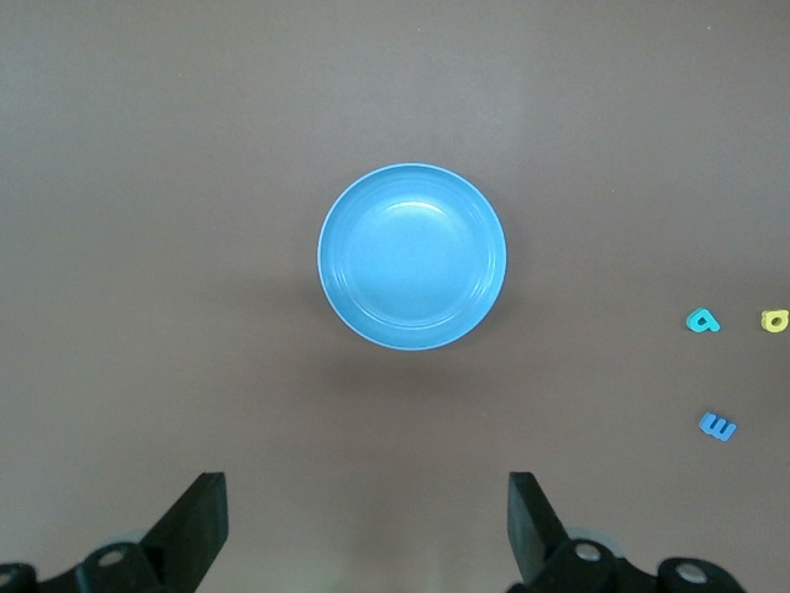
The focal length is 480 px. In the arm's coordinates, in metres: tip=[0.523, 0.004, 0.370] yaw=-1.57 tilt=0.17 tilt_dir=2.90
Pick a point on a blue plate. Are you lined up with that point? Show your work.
Blue plate: pixel (414, 257)
Going straight down, the gripper lands at: (403, 272)
Offset right in the picture ≈ 0.012 m
Offset up in the picture ≈ 0.016 m
Picture right, in the arm's axes = (cos(yaw), sin(yaw)) = (cos(-1.57), sin(-1.57)) = (0.001, -1.000)
Picture up, in the arm's axes = (-sin(yaw), cos(yaw)) = (1.000, 0.001)
Move = offset right × picture right + offset up × picture up = 0.012 × (0.001, -1.000) + 0.016 × (1.000, 0.001) = (0.016, -0.012) m
Target = tip + move = (0.523, 0.004) + (0.016, -0.012) = (0.539, -0.008) m
Distance to move = √(0.016² + (-0.012)²) = 0.02000 m
Lined up (within 0.02 m)? 0.02000 ≥ 0.02, so no
